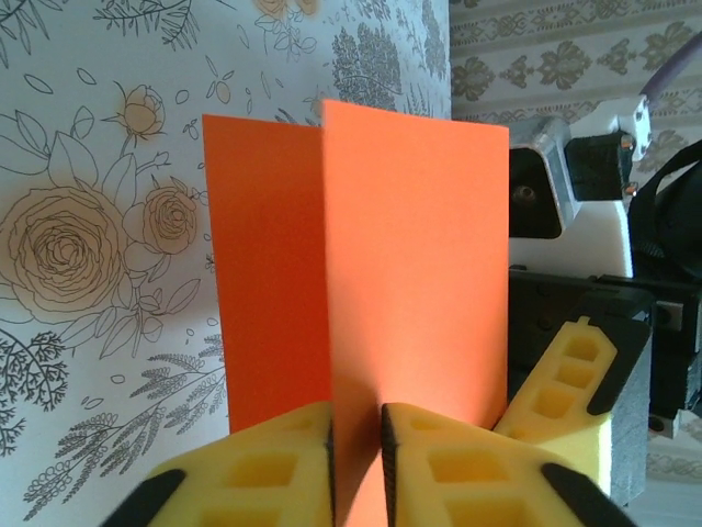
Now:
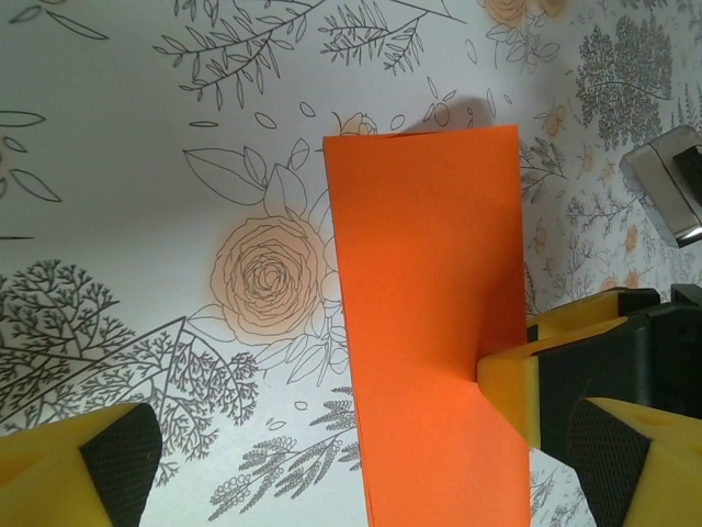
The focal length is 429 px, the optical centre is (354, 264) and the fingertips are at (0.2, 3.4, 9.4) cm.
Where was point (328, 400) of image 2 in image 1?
[146, 369]
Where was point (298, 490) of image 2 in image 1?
[126, 464]
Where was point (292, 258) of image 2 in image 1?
[89, 230]
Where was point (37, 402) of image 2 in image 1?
out of view
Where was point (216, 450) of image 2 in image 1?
[25, 442]
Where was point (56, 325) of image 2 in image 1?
out of view
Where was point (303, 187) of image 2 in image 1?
[92, 157]
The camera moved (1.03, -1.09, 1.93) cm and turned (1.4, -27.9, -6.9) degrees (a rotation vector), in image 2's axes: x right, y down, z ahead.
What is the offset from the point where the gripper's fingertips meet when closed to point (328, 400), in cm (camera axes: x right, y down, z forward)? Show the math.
In image 1: (146, 369)
Lens distortion: small
With the camera's turn undone = (146, 369) rotated by (-1.4, 27.9, 6.9) degrees = (358, 357)
Shift in y = 357 − 400 = -43 px
Pixels from centre = 357 − 264 = 93 px
Depth = (focal length × move down − pixels from centre × move ahead) ÷ shift = (429 × (-1.09) − 93 × 1.93) ÷ (-43) = (-467.61 − 179.49) ÷ (-43) = -647.1 ÷ (-43) = 15.0 cm
Right of the camera = (x − centre x) × depth ÷ focal length = (328 − 354) × 15.0 ÷ 429 = -0.9 cm
Down from the camera = (y − centre y) × depth ÷ focal length = (400 − 264) × 15.0 ÷ 429 = 4.8 cm
From the fingertips = (right, down, depth) − fingertips = (-0.9, 4.8, 15.0) − (0.2, 3.4, 9.4) = (-1.1, 1.4, 5.6) cm
Between the fingers? no
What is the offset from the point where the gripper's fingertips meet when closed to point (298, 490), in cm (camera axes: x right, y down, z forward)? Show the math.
In image 1: (126, 464)
Lens distortion: small
With the camera's turn undone = (126, 464) rotated by (-1.4, 27.9, 6.9) degrees = (332, 437)
Shift in y = 437 − 490 = -53 px
Pixels from centre = 437 − 264 = 173 px
Depth = (focal length × move down − pixels from centre × move ahead) ÷ shift = (429 × (-1.09) − 173 × 1.93) ÷ (-53) = (-467.61 − 333.89) ÷ (-53) = -801.5 ÷ (-53) = 15.1 cm
Right of the camera = (x − centre x) × depth ÷ focal length = (298 − 354) × 15.1 ÷ 429 = -2.0 cm
Down from the camera = (y − centre y) × depth ÷ focal length = (490 − 264) × 15.1 ÷ 429 = 8.0 cm
From the fingertips = (right, down, depth) − fingertips = (-2.0, 8.0, 15.1) − (0.2, 3.4, 9.4) = (-2.2, 4.6, 5.7) cm
Between the fingers? no
